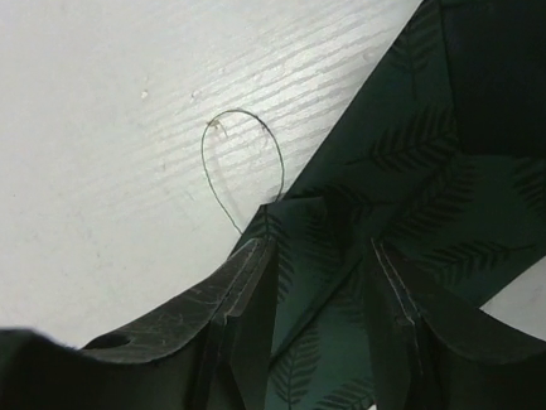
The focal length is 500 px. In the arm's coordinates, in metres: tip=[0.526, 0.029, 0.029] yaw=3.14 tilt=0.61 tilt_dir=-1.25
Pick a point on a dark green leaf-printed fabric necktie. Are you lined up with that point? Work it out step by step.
Dark green leaf-printed fabric necktie: at (512, 114)
Spot straight below the gripper: (310, 242)
Gap right in the picture: about 0.053 m
Gap up in the picture: about 0.042 m
Picture right, in the arm's axes = (cos(yaw), sin(yaw)) = (cos(3.14), sin(3.14)) = (-1.000, 0.002)
Picture up, in the arm's axes = (-sin(yaw), cos(yaw)) = (-0.002, -1.000)
Move = gap right * picture right + gap up * picture up = 0.053 * (-1.000, 0.002) + 0.042 * (-0.002, -1.000) = (-0.053, -0.042) m
Target = tip + move = (0.526, 0.029) + (-0.053, -0.042) = (0.473, -0.013) m
Length of the move = sqrt((-0.053)^2 + (-0.042)^2) = 0.068 m
Lined up (within 0.02 m)? 0.068 >= 0.02, so no
